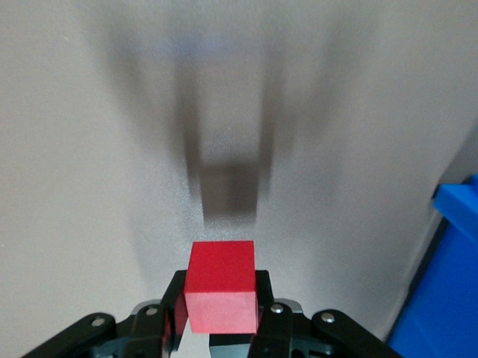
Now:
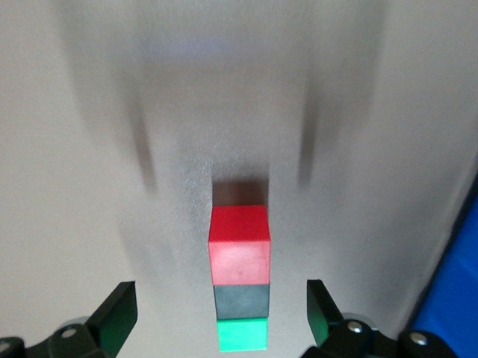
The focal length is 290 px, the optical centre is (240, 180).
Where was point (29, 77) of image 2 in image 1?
[55, 173]
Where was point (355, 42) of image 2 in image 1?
[325, 154]
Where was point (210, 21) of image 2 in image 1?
[208, 137]
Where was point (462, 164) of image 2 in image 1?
[415, 241]
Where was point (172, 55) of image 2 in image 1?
[175, 160]
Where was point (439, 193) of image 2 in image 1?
[397, 262]
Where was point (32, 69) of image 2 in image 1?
[58, 167]
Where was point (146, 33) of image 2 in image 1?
[154, 145]
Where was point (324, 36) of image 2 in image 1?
[300, 150]
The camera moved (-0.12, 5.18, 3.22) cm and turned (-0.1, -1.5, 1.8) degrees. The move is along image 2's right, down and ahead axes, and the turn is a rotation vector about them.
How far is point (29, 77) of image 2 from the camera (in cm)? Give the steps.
Same point in image 1: (55, 173)
Lens distortion: small
With the camera's turn undone = (55, 173) rotated by (0.1, 1.5, -1.8) degrees = (65, 178)
Disparity in y = 178 − 77 = 101 px
Pixels from centre = 178 − 180 = -2 px
Depth = (focal length × move down − pixels from centre × move ahead) ÷ disparity = (290 × 5.18 − (-2) × 3.22) ÷ 101 = (1502.2 − (-6.44)) ÷ 101 = 1508.64 ÷ 101 = 14.9 cm
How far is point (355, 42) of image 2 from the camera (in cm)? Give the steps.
Same point in image 1: (325, 154)
Lens distortion: small
With the camera's turn undone = (325, 154) rotated by (0.1, 1.5, -1.8) degrees = (332, 150)
Disparity in y = 150 − 42 = 108 px
Pixels from centre = 150 − 180 = -30 px
Depth = (focal length × move down − pixels from centre × move ahead) ÷ disparity = (290 × 5.18 − (-30) × 3.22) ÷ 108 = (1502.2 − (-96.6)) ÷ 108 = 1598.8 ÷ 108 = 14.8 cm
